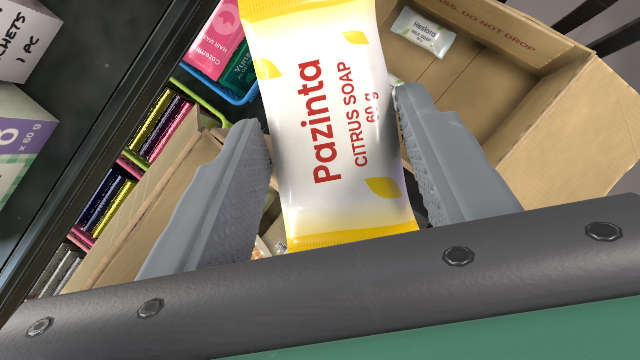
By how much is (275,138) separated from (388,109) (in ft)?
0.149

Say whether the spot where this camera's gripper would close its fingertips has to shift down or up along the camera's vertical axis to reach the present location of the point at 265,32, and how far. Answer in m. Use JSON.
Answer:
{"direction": "up", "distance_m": 0.037}

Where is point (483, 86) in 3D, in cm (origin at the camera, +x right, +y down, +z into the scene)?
(32.4, -18.5, 88.9)

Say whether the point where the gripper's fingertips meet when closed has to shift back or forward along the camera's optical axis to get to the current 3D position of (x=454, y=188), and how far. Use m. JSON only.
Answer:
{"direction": "back", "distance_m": 0.082}

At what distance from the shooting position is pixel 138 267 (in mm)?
567

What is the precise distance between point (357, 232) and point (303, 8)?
0.302ft

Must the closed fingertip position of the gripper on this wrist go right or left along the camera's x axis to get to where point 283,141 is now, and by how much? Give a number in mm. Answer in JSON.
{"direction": "left", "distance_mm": 19}

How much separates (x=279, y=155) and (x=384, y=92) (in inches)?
1.86

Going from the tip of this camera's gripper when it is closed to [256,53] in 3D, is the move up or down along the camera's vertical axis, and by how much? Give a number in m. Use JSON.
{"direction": "up", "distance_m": 0.028}

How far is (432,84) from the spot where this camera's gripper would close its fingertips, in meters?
0.770

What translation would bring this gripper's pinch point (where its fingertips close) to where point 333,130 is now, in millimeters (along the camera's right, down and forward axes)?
(1, 2, -13)

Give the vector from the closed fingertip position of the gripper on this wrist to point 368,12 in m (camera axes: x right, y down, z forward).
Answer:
(0.014, -0.043, -0.013)

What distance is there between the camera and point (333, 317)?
0.207ft

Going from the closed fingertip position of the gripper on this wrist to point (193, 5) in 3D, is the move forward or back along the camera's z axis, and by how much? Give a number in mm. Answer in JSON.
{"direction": "forward", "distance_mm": 169}

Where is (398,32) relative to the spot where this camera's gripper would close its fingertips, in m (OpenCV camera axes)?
(0.151, -0.272, 0.706)

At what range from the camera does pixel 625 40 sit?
704 mm

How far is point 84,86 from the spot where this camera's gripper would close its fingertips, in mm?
269

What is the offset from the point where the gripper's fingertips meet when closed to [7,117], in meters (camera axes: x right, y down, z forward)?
(-0.225, -0.023, 0.132)

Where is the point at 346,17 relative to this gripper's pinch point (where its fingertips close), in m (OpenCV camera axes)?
(0.006, -0.041, -0.013)

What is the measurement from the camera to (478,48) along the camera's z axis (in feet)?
2.904
